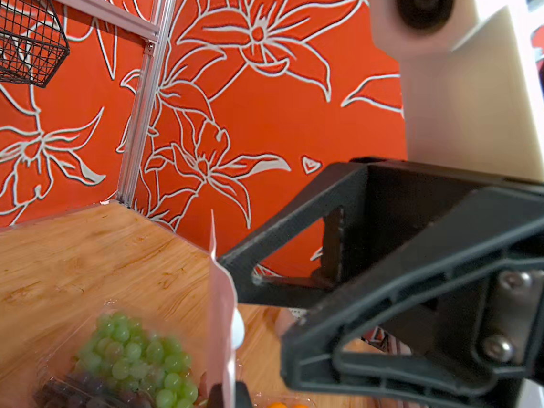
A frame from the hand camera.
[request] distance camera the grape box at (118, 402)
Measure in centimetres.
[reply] 27.9 centimetres.
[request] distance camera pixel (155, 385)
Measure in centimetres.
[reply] 30.5 centimetres.
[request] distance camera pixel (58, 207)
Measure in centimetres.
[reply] 65.2 centimetres.
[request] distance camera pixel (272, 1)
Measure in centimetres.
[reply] 69.9 centimetres.
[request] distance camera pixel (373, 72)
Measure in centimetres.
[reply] 67.8 centimetres.
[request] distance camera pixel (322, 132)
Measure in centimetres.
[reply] 71.9 centimetres.
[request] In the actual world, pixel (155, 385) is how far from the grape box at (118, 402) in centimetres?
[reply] 3.8 centimetres.
